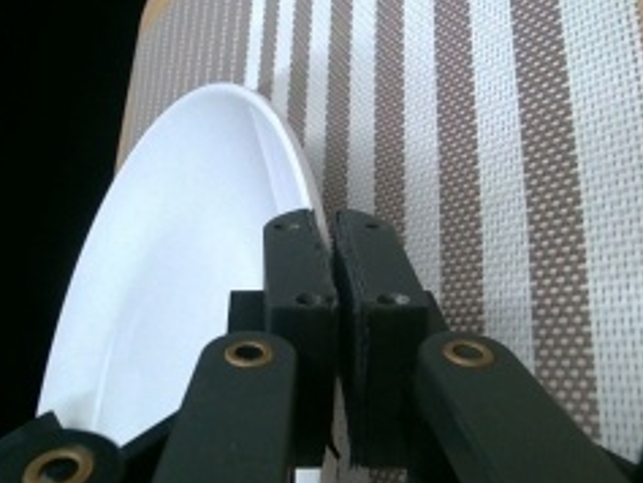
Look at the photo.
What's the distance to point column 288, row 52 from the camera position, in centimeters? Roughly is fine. 22
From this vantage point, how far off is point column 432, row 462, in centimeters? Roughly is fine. 7
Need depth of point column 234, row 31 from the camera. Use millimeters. 262
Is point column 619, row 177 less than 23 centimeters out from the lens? yes
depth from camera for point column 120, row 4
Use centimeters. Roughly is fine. 99
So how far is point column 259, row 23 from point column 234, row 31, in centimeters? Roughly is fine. 2
